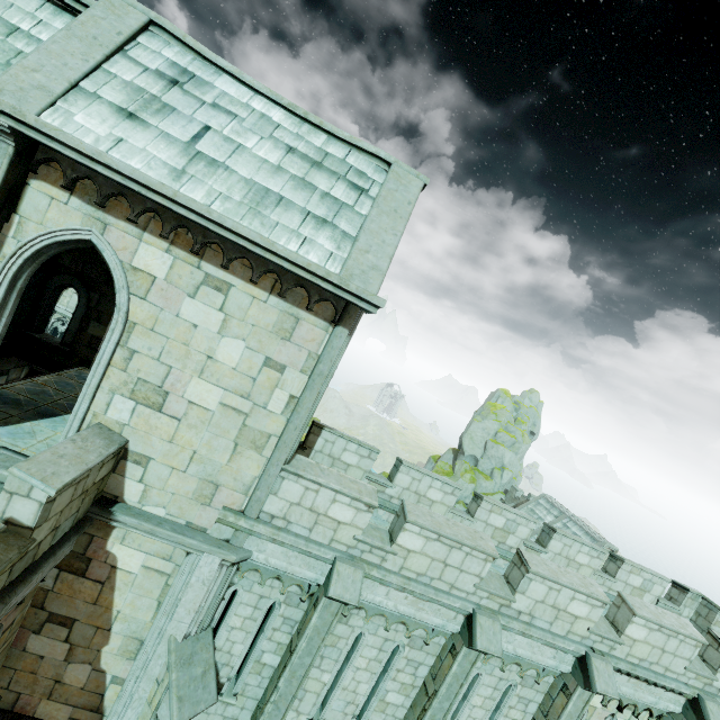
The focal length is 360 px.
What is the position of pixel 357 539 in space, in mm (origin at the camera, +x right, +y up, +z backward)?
(-59, -3779, -7582)

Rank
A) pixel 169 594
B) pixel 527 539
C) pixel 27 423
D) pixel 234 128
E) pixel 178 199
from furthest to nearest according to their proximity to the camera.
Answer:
pixel 527 539
pixel 27 423
pixel 169 594
pixel 234 128
pixel 178 199

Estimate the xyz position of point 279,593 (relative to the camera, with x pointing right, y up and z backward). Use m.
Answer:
(-1.74, -5.05, -7.79)

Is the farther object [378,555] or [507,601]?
[507,601]

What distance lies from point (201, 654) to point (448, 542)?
218 inches

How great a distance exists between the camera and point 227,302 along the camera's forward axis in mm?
6676

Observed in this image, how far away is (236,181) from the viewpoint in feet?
20.3

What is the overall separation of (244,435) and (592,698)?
10181mm

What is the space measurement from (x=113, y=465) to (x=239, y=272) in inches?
169

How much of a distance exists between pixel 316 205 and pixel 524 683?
12.1m

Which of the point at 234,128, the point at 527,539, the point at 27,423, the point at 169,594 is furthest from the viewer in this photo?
the point at 527,539

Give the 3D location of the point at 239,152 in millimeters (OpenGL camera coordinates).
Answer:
(-2149, 3689, -6398)

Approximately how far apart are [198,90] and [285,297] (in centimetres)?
403

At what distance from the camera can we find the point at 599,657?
8492mm

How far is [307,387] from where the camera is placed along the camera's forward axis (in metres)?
7.01

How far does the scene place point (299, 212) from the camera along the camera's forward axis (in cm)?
643

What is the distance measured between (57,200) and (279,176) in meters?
3.76

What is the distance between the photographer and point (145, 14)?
652cm

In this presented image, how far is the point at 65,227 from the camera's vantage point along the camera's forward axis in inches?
240

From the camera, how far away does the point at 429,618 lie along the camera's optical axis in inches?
316

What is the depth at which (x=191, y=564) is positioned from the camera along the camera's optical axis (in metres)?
7.10

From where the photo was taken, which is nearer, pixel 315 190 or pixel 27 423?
pixel 315 190
